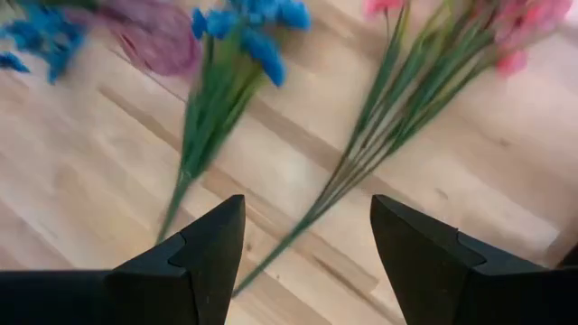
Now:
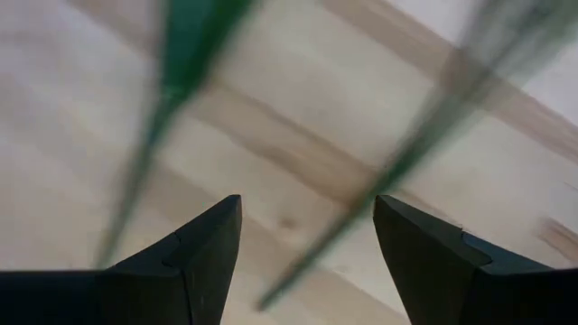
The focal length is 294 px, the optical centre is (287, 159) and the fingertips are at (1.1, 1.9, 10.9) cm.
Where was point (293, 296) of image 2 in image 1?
[250, 291]
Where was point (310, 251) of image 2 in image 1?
[260, 264]
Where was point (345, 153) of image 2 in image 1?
[280, 211]
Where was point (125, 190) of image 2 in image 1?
[163, 224]
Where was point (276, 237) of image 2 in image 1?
[244, 255]
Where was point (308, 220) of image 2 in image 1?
[259, 246]
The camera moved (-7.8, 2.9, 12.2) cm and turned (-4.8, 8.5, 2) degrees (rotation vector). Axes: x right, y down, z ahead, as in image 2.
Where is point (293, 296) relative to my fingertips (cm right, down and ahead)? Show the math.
Match in image 1: (250, 291)
Lens distortion: small
Without the rotation = (250, 291) rotated by (4.8, -8.5, -2) degrees = (211, 268)
Shift in x = 211 - 293 = -82 px
Pixels from centre = 211 - 287 = -76 px
Depth = (focal length × move right - pixels from centre × move ahead) / shift = (294 × (-7.8) - (-76) × 12.2) / (-82) = (-2293.2 - (-927.2)) / (-82) = -1366 / (-82) = 16.7 cm
Right of the camera = (x - centre x) × depth / focal length = (293 - 287) × 16.7 / 294 = 0.3 cm
Down from the camera = (y - centre y) × depth / focal length = (296 - 159) × 16.7 / 294 = 7.8 cm
Offset = (right, down, depth) - fingertips = (0.3, 7.8, 16.7) - (1.1, 1.9, 10.9) = (-0.8, 5.9, 5.8) cm
Between the fingers? no
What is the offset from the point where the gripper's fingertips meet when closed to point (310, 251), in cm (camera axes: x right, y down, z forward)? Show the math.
Match in image 1: (260, 264)
Lens distortion: small
Without the rotation = (260, 264) rotated by (4.8, -8.5, -2) degrees = (220, 241)
Shift in x = 220 - 310 = -90 px
Pixels from centre = 220 - 287 = -67 px
Depth = (focal length × move right - pixels from centre × move ahead) / shift = (294 × (-7.8) - (-67) × 12.2) / (-90) = (-2293.2 - (-817.4)) / (-90) = -1475.8 / (-90) = 16.4 cm
Right of the camera = (x - centre x) × depth / focal length = (310 - 287) × 16.4 / 294 = 1.3 cm
Down from the camera = (y - centre y) × depth / focal length = (251 - 159) × 16.4 / 294 = 5.1 cm
Offset = (right, down, depth) - fingertips = (1.3, 5.1, 16.4) - (1.1, 1.9, 10.9) = (0.2, 3.2, 5.5) cm
Between the fingers? no
